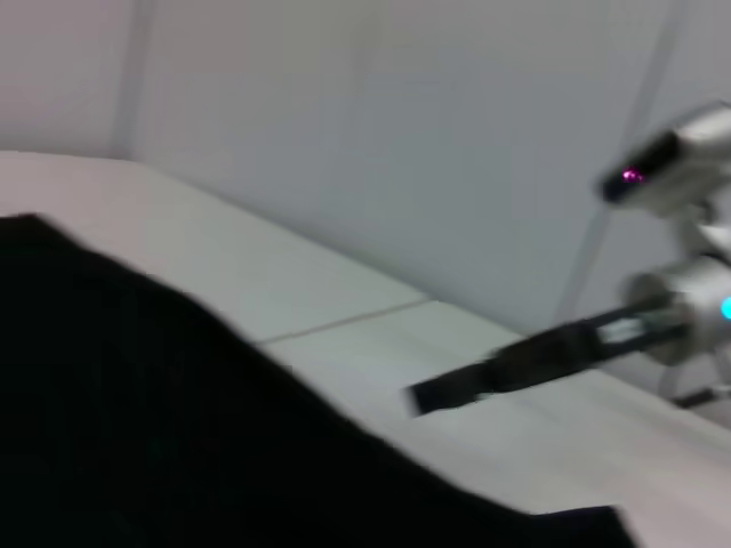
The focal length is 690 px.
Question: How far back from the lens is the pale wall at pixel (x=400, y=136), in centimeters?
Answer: 98.9cm

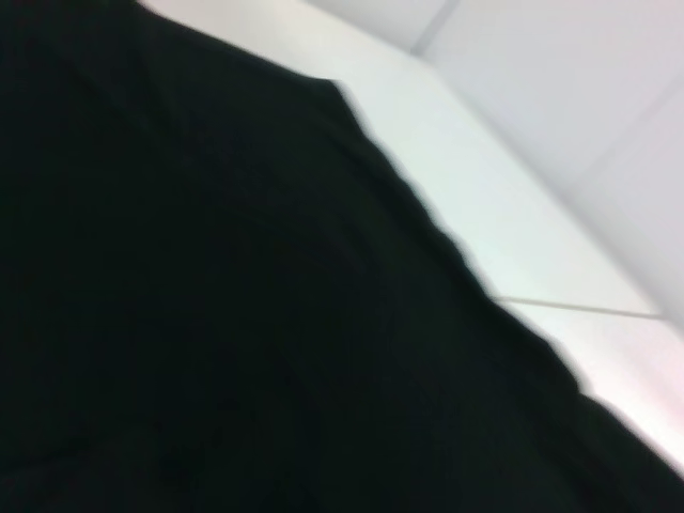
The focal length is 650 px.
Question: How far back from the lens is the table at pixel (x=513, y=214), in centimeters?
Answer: 79.8cm

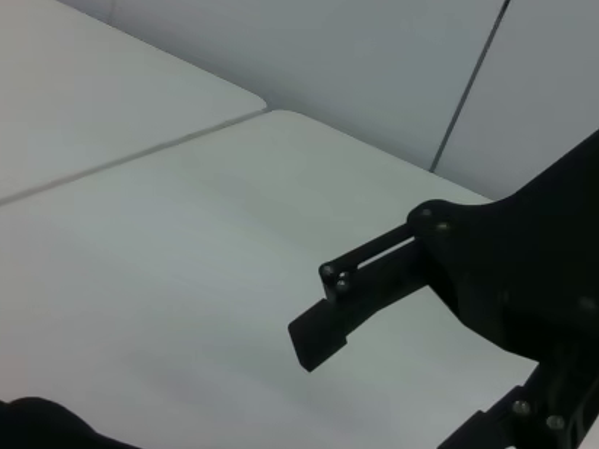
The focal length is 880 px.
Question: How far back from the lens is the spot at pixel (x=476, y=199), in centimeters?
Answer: 81.8cm

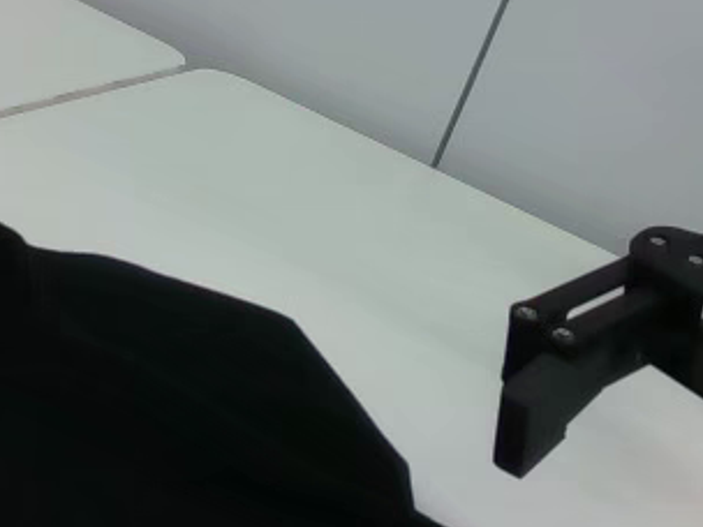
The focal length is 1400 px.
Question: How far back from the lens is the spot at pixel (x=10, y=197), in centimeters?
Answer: 59.5cm

